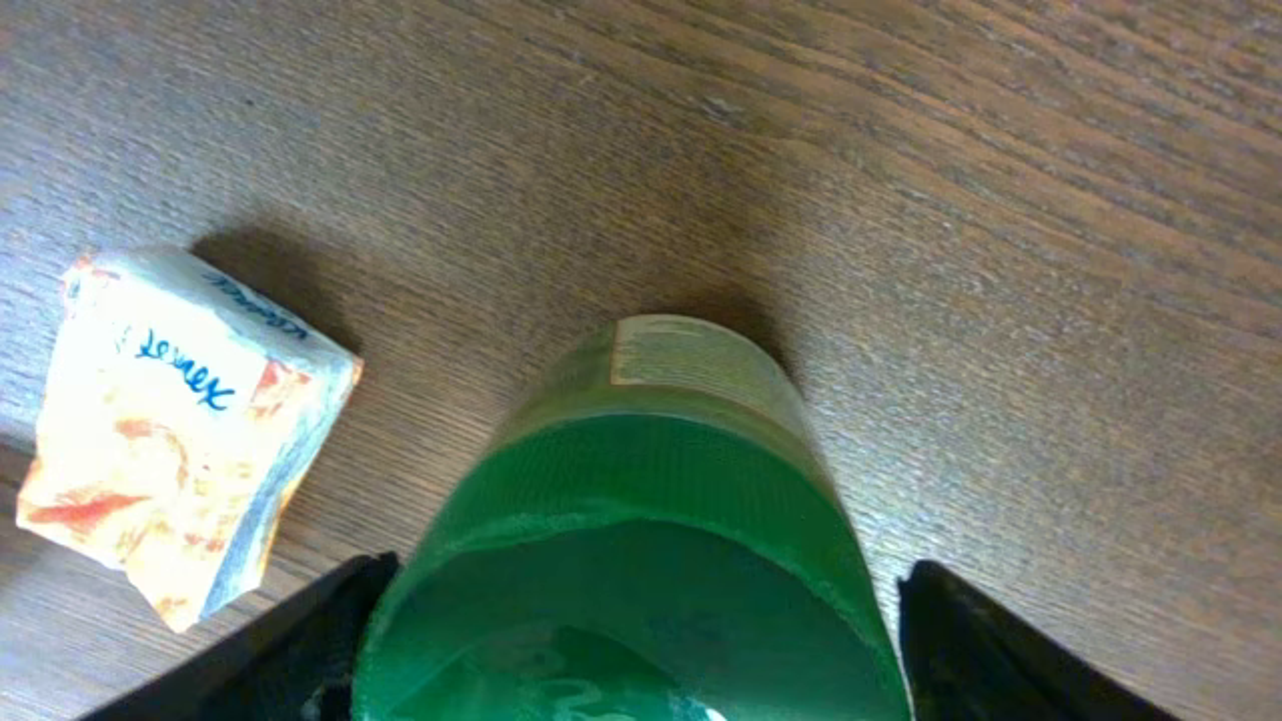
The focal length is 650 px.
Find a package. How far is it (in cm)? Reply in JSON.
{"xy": [197, 387], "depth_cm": 13.2}
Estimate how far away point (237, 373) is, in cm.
13.0
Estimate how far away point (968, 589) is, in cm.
8.2
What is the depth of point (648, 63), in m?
0.131
